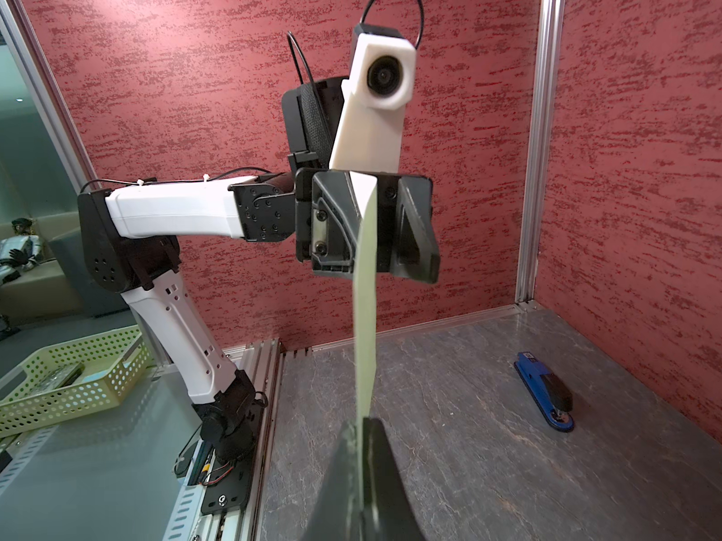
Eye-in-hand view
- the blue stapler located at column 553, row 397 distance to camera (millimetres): 520
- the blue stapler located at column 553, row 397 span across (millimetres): 59
